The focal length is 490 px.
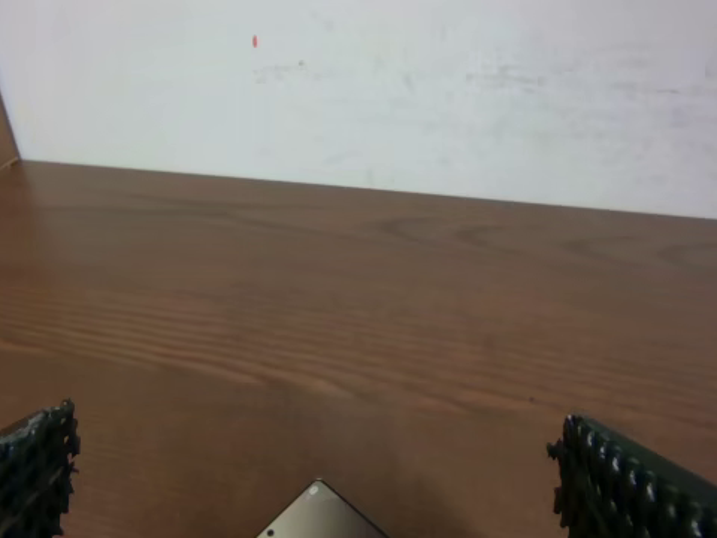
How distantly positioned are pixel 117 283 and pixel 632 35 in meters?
0.568

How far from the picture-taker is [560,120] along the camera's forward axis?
0.568 m

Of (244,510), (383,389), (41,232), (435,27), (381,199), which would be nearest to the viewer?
(244,510)

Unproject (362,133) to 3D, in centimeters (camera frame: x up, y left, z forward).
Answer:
(16.6, -0.4, 59.9)

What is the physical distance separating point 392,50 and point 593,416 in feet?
1.393

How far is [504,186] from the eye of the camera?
614mm

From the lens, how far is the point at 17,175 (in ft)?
1.985

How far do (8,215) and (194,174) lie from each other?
0.225 meters

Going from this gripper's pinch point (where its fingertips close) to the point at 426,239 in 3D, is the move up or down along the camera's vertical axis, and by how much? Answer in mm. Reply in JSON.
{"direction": "up", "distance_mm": 64}

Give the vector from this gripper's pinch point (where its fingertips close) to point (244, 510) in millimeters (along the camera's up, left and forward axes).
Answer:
(-93, 53, 155)

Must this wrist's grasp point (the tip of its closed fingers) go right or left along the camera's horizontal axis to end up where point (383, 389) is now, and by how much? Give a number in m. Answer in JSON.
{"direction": "right", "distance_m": 0.023}

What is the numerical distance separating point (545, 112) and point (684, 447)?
385mm

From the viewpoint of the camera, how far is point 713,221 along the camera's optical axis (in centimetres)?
59.8

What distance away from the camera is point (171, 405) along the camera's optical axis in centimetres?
30.5

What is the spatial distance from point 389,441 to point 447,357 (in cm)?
9.2

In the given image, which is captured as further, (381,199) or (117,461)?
(381,199)

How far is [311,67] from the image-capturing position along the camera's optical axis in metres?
0.567

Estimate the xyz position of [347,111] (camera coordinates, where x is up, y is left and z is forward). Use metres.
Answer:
(0.190, 0.014, 0.587)

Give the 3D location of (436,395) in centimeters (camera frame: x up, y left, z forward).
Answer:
(-8.5, -5.2, 33.1)

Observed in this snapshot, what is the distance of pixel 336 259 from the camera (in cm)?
47.5

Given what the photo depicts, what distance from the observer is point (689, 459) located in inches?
11.87

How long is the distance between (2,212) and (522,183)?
2.000 feet

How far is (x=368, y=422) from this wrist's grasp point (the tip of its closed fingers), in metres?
0.222

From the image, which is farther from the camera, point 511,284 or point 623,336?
point 511,284

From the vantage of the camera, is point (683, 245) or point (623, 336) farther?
point (683, 245)

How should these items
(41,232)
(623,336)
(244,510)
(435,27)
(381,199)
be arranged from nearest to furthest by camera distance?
(244,510) < (623,336) < (41,232) < (435,27) < (381,199)

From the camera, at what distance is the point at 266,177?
64.1 cm
